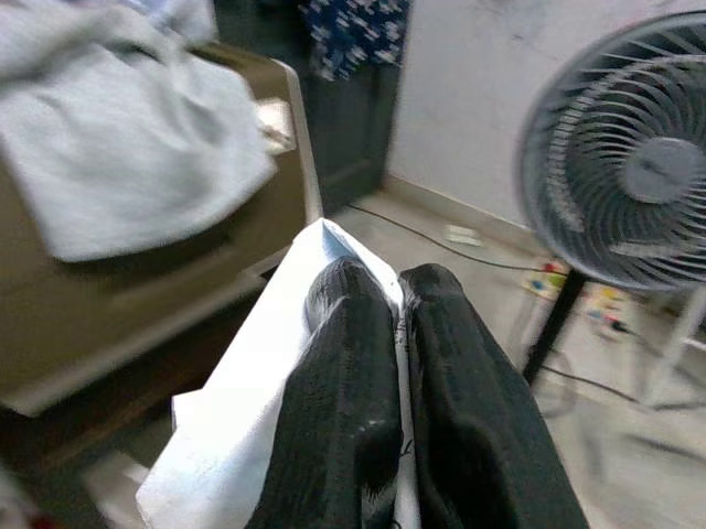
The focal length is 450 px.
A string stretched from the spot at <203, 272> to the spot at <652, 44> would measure 0.452 meters.
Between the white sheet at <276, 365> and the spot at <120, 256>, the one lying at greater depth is the spot at <120, 256>.
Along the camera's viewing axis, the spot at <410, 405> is 0.070 meters out.
